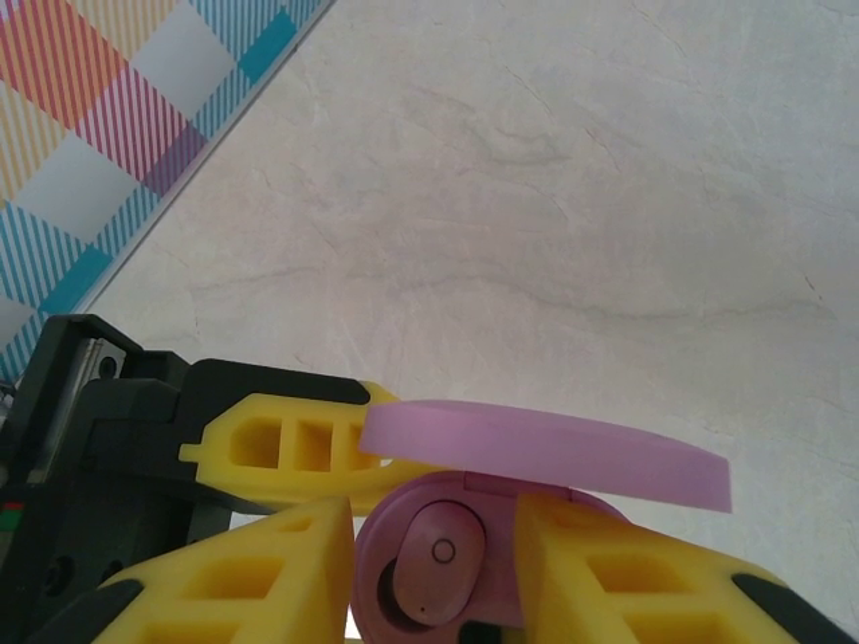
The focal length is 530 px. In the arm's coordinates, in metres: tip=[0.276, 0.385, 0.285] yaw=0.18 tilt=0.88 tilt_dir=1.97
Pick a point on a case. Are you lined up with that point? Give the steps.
Case: pixel (383, 538)
Going straight down, the gripper lands at: (436, 523)
Offset right in the image ≈ -0.011 m
Offset up in the image ≈ -0.003 m
Image right, in the arm's axes = (cos(yaw), sin(yaw)) = (cos(0.18), sin(0.18)) = (0.984, 0.179)
Image up, in the arm's axes = (-sin(yaw), cos(yaw)) = (-0.179, 0.984)
Move = offset right × image right + offset up × image up = -0.011 × (0.984, 0.179) + (-0.003) × (-0.179, 0.984) = (-0.010, -0.005) m
Target = tip + move = (0.276, 0.385) + (-0.010, -0.005) = (0.266, 0.380) m
Length of the move = √((-0.010)² + (-0.005)²) = 0.011 m
Lined up (within 0.02 m)? 0.011 < 0.02, so yes
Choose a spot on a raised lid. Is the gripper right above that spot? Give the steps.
Raised lid: pixel (550, 458)
Going straight down, the gripper lands at: (436, 523)
Offset right in the image ≈ 0.023 m
Offset up in the image ≈ 0.007 m
Image right, in the arm's axes = (cos(yaw), sin(yaw)) = (cos(0.18), sin(0.18)) = (0.984, 0.179)
Image up, in the arm's axes = (-sin(yaw), cos(yaw)) = (-0.179, 0.984)
Move = offset right × image right + offset up × image up = 0.023 × (0.984, 0.179) + 0.007 × (-0.179, 0.984) = (0.021, 0.011) m
Target = tip + move = (0.276, 0.385) + (0.021, 0.011) = (0.297, 0.396) m
Length of the move = √(0.021² + 0.011²) = 0.024 m
Lined up (within 0.02 m)? 0.024 ≥ 0.02, so no
